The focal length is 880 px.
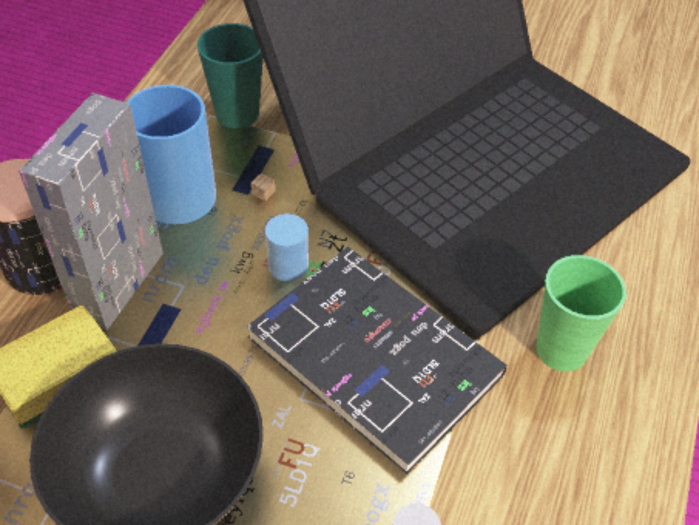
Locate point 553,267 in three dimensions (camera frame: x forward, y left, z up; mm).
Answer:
(733, -170, -4)

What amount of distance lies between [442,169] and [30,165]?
0.42 meters

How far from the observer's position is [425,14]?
923mm

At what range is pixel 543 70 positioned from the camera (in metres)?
1.02

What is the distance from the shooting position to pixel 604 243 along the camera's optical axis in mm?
876

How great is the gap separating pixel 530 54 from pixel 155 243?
50.0cm

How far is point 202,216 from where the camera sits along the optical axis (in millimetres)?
885

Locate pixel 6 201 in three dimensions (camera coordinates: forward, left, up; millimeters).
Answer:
(744, 287, 51)

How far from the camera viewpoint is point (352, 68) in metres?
0.88

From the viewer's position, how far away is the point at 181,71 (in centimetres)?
102.6

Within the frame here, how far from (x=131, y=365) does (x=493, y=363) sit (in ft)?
1.00

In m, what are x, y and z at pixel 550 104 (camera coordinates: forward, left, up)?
(0.986, -0.225, 0.177)

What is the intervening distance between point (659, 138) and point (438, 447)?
46.6 cm

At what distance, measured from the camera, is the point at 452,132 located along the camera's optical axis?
37.53 inches

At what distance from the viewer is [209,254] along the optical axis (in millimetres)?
855

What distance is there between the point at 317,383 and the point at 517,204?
292 mm

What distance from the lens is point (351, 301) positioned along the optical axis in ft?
2.63

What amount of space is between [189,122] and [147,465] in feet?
1.10
